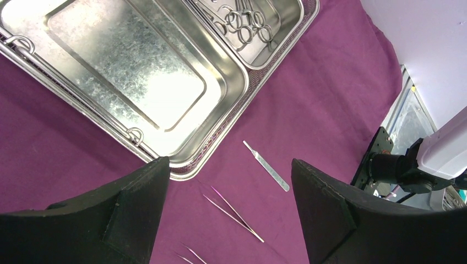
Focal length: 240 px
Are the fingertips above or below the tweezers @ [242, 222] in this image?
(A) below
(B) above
B
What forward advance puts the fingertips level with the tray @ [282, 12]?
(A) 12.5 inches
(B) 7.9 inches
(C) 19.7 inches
A
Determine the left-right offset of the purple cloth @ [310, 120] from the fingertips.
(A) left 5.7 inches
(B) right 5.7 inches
B
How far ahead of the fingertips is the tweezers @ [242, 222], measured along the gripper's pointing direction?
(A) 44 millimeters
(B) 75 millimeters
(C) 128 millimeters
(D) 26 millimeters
A
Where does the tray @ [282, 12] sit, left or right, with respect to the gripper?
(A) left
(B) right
B
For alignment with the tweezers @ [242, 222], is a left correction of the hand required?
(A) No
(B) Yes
A
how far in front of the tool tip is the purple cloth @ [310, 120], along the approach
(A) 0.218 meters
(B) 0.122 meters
A
